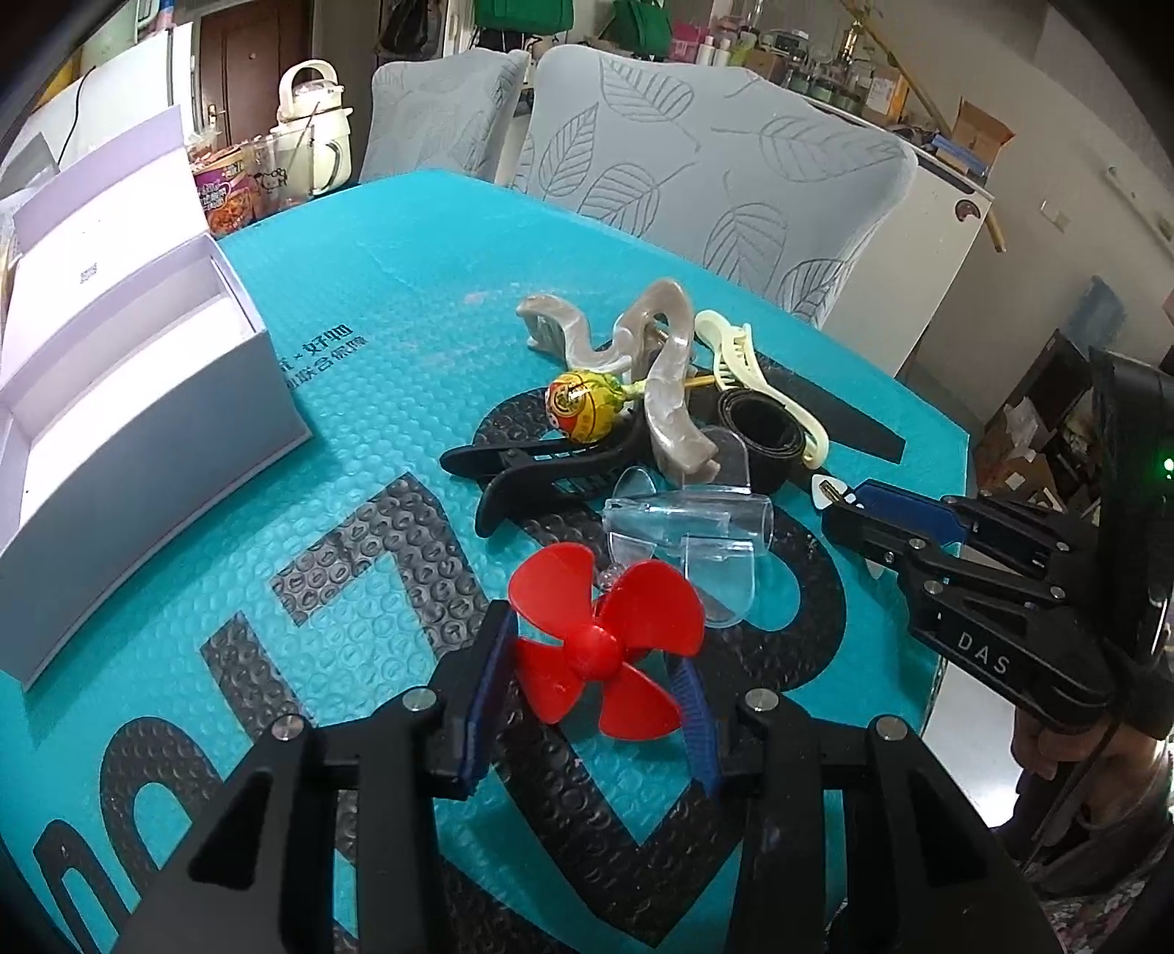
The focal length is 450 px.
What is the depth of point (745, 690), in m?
0.083
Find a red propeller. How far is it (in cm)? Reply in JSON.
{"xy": [650, 607], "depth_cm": 10.3}
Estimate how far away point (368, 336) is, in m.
0.214
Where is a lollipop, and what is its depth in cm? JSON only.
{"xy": [585, 402], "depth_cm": 14.7}
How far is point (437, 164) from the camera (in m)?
0.575
